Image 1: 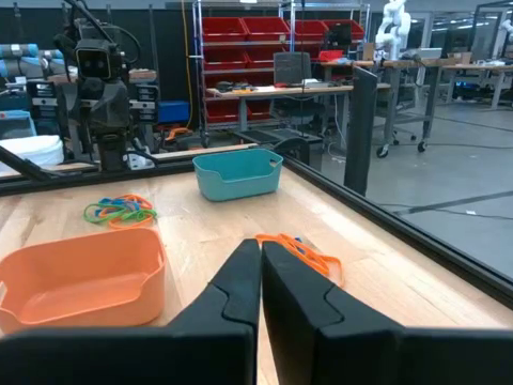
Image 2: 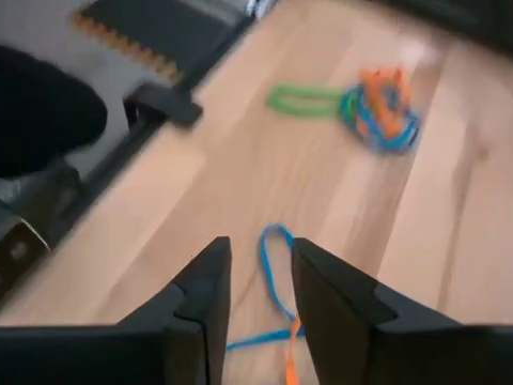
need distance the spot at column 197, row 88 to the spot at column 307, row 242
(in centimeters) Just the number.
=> 22
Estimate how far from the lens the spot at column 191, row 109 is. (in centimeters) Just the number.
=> 27
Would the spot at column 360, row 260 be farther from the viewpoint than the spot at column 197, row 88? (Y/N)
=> N
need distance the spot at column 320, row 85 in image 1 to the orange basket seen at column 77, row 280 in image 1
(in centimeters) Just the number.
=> 347
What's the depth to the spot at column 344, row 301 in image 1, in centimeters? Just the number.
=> 7
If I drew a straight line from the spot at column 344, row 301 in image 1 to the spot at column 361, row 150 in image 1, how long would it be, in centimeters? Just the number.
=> 208
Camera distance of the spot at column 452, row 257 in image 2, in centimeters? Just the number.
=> 26
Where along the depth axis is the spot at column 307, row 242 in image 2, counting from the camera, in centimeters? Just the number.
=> 11
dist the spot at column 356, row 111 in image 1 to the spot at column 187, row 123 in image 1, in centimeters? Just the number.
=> 214
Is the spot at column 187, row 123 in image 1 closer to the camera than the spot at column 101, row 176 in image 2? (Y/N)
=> N
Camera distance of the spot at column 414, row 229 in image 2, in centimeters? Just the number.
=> 26
